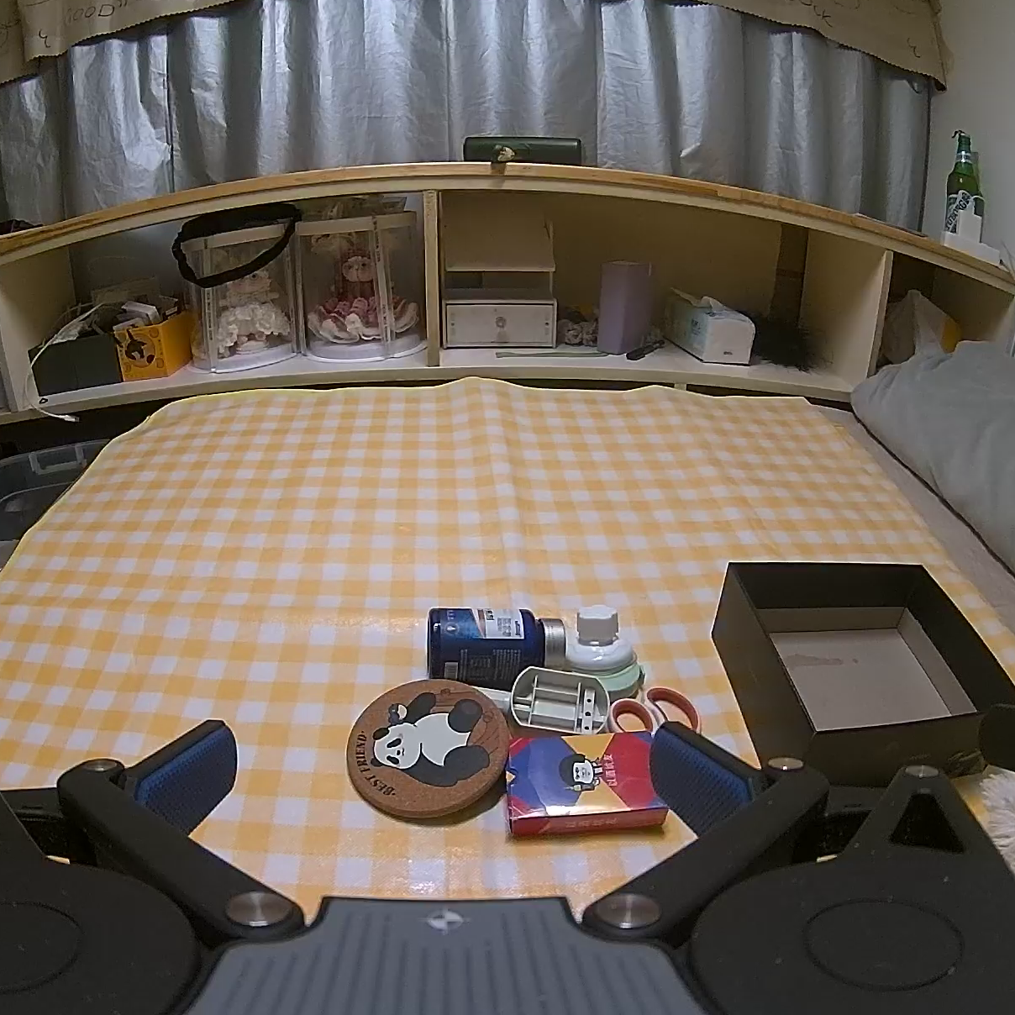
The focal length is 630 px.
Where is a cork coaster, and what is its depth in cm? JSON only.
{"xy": [428, 746], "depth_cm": 35.4}
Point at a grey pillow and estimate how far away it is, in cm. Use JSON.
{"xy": [950, 401], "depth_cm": 60.8}
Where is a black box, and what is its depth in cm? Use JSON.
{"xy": [77, 363], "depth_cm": 83.6}
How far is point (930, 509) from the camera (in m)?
0.59
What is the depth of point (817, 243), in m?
0.84
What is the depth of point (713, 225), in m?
0.88
